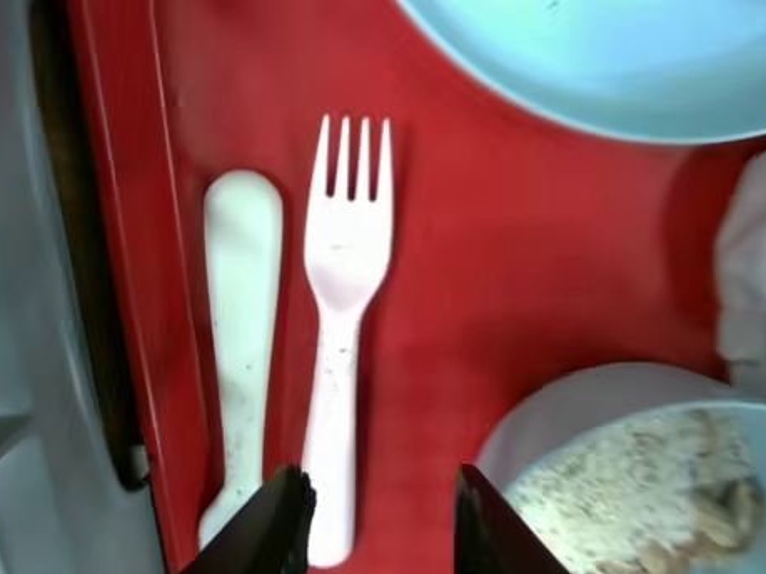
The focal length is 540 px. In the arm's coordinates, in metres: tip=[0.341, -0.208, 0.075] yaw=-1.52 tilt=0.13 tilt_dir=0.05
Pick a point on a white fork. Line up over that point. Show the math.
White fork: at (341, 317)
Spot straight below the gripper: (381, 330)
Error right in the picture ≈ -0.012 m
Error up in the picture ≈ 0.006 m
Picture right, in the arm's axes = (cos(yaw), sin(yaw)) = (cos(-1.52), sin(-1.52)) = (0.051, -0.999)
Picture up, in the arm's axes = (-sin(yaw), cos(yaw)) = (0.999, 0.051)
Move = error right × picture right + error up × picture up = -0.012 × (0.051, -0.999) + 0.006 × (0.999, 0.051) = (0.005, 0.012) m
Target = tip + move = (0.341, -0.208) + (0.005, 0.012) = (0.346, -0.196) m
Distance to move = √(0.005² + 0.012²) = 0.013 m
Already lined up (within 0.02 m)? 0.013 < 0.02, so yes
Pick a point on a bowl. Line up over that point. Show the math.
Bowl: at (683, 503)
Spot straight below the gripper: (381, 330)
Error right in the picture ≈ 0.102 m
Error up in the picture ≈ -0.058 m
Picture right, in the arm's axes = (cos(yaw), sin(yaw)) = (cos(-1.52), sin(-1.52)) = (0.051, -0.999)
Picture up, in the arm's axes = (-sin(yaw), cos(yaw)) = (0.999, 0.051)
Move = error right × picture right + error up × picture up = 0.102 × (0.051, -0.999) + (-0.058) × (0.999, 0.051) = (-0.053, -0.105) m
Target = tip + move = (0.341, -0.208) + (-0.053, -0.105) = (0.288, -0.313) m
Distance to move = √((-0.053)² + (-0.105)²) = 0.118 m
Already lined up (within 0.02 m)? 0.118 ≥ 0.02, so no
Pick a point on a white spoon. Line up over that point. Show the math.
White spoon: at (241, 317)
Spot straight below the gripper: (381, 330)
Error right in the picture ≈ -0.042 m
Error up in the picture ≈ 0.007 m
Picture right, in the arm's axes = (cos(yaw), sin(yaw)) = (cos(-1.52), sin(-1.52)) = (0.051, -0.999)
Picture up, in the arm's axes = (-sin(yaw), cos(yaw)) = (0.999, 0.051)
Move = error right × picture right + error up × picture up = -0.042 × (0.051, -0.999) + 0.007 × (0.999, 0.051) = (0.005, 0.042) m
Target = tip + move = (0.341, -0.208) + (0.005, 0.042) = (0.346, -0.166) m
Distance to move = √(0.005² + 0.042²) = 0.042 m
Already lined up (within 0.02 m)? 0.042 ≥ 0.02, so no
